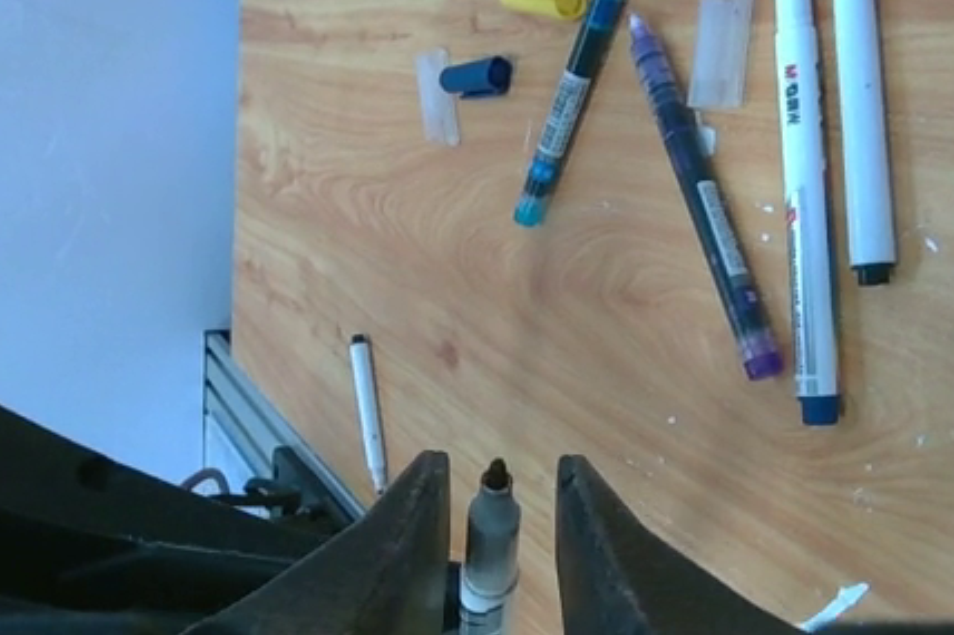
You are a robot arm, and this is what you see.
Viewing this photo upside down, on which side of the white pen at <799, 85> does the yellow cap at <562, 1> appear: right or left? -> right
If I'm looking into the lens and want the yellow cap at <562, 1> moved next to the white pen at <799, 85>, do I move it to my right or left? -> left
